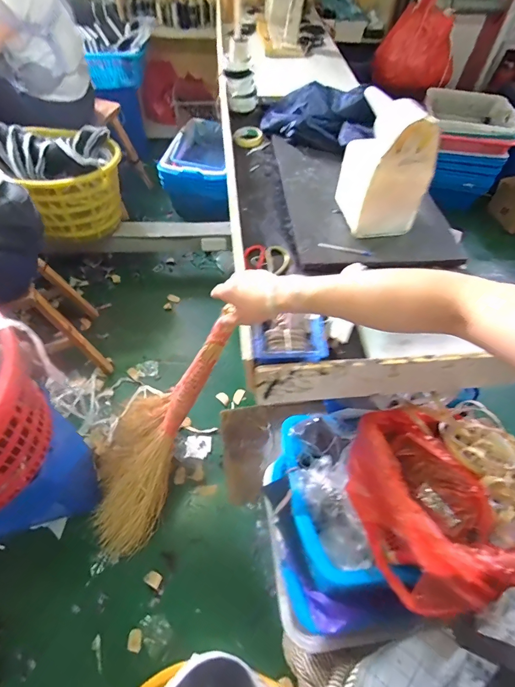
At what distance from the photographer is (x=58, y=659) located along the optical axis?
3.391 ft

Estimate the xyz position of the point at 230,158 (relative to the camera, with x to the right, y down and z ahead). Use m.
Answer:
(-0.072, -0.496, 0.936)

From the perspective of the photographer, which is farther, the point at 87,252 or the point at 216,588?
the point at 87,252

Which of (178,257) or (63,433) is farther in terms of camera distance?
(178,257)

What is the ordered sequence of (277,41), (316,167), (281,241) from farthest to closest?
(277,41)
(316,167)
(281,241)

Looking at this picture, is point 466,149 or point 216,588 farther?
point 466,149

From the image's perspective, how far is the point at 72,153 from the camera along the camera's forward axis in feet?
4.429

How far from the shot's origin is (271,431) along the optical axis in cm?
125.0

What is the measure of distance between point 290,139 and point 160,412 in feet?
3.208

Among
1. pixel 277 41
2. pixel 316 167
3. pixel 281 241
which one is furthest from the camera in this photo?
pixel 277 41

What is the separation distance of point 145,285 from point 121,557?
4.309ft

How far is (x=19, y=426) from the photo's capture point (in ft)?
2.320

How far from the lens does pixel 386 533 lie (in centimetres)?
65.1

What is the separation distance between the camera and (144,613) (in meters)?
1.085

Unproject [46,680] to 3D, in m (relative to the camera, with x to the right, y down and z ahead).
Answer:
(-0.612, 0.979, 1.015)

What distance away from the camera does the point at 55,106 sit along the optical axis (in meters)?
1.713

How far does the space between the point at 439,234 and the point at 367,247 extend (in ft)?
0.935

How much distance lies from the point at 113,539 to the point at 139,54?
8.295ft

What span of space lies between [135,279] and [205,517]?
1310 mm

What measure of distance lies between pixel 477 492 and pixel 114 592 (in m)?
1.103

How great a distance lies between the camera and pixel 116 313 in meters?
1.824

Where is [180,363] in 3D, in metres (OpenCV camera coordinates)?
(-0.351, 0.093, 1.595)

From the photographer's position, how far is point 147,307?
185.6 centimetres
